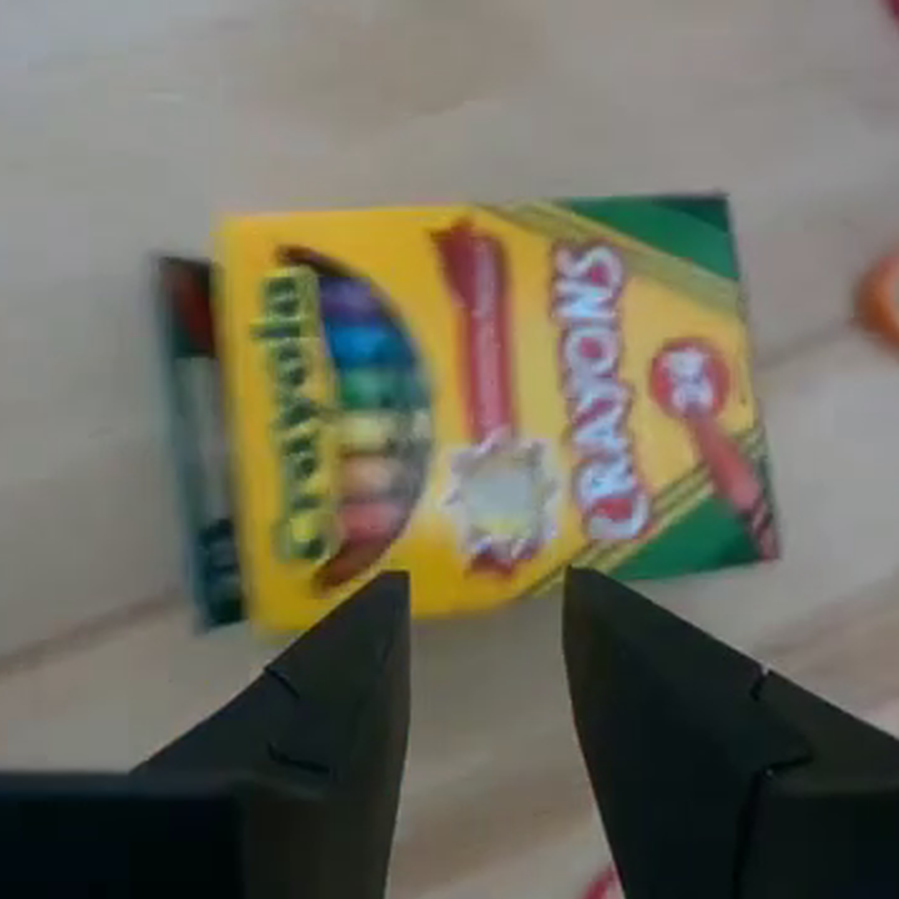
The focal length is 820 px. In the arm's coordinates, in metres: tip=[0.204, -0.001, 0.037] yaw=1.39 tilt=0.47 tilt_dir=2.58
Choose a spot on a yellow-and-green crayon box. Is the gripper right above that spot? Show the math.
Yellow-and-green crayon box: at (462, 409)
Where the gripper would land: (445, 583)
Gap right in the image ≈ 0.003 m
Gap up in the image ≈ 0.029 m
Image right, in the arm's axes = (cos(yaw), sin(yaw)) = (cos(1.39), sin(1.39)) = (0.180, 0.984)
Image up, in the arm's axes = (-sin(yaw), cos(yaw)) = (-0.984, 0.180)
Move = gap right · image right + gap up · image up = 0.003 · (0.180, 0.984) + 0.029 · (-0.984, 0.180) = (-0.028, 0.008) m
Goal = tip + move = (0.204, -0.001) + (-0.028, 0.008) = (0.176, 0.007) m
Distance to move = √((-0.028)² + 0.008²) = 0.029 m
Lined up (within 0.02 m)? 0.029 ≥ 0.02, so no
